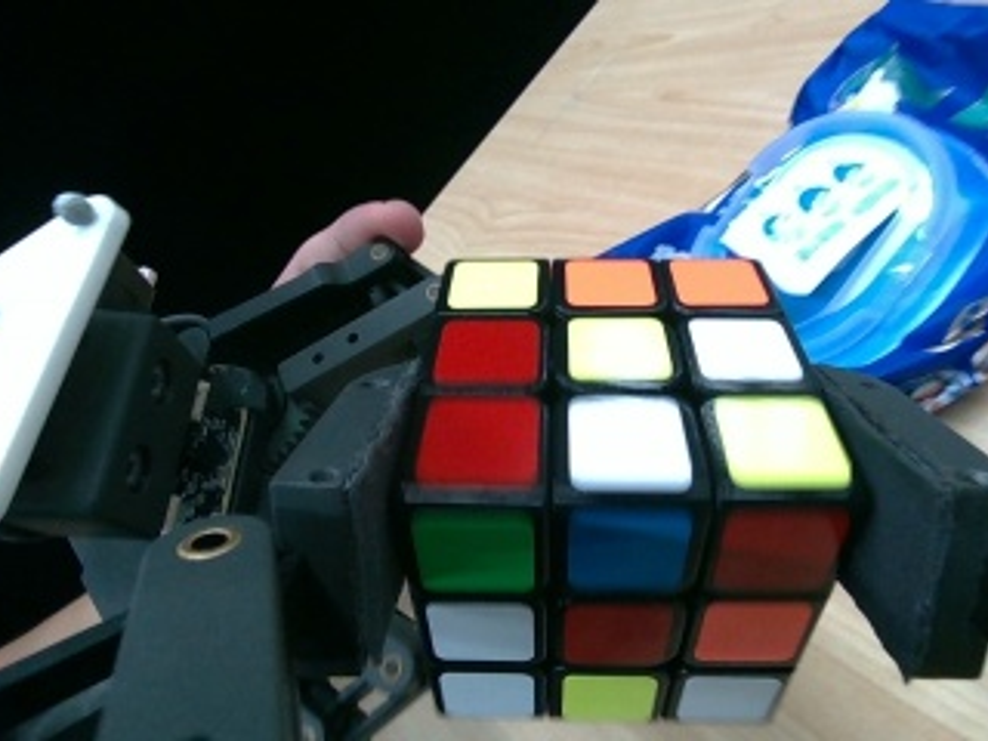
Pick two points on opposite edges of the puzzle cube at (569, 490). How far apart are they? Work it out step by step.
Physical size ≈ 5.3 cm
Edges: (402, 490), (850, 490)
Size in the image = 850 - 402 = 448 px
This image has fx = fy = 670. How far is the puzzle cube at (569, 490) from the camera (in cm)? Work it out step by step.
Distance from the camera = focal length · physical size / size in the image = 670 · 5.3 / 448 = 7.9 cm
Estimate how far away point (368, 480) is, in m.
0.07
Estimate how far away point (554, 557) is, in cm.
8.3
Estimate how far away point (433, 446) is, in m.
0.08
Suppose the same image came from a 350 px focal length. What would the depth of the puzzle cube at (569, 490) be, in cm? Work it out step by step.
Distance from the camera = focal length · physical size / size in the image = 350 · 5.3 / 448 = 4.1 cm
